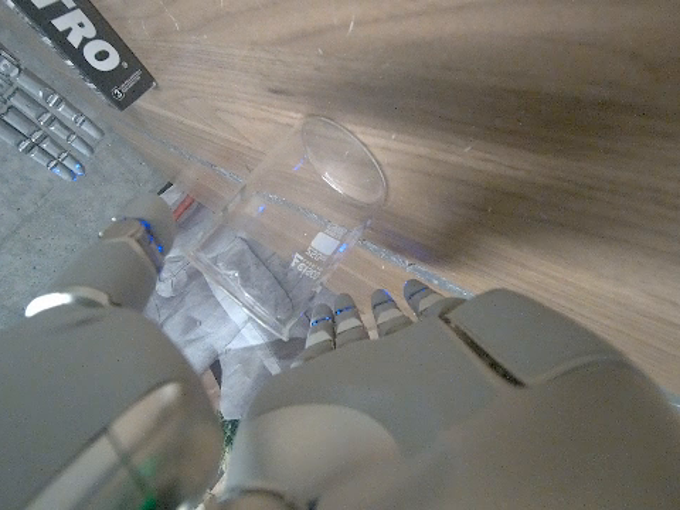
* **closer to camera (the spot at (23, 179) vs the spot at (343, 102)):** The spot at (343, 102)
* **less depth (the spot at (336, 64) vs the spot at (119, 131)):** The spot at (336, 64)
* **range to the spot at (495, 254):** 6 in
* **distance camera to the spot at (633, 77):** 3 in
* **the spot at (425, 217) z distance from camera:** 7 in
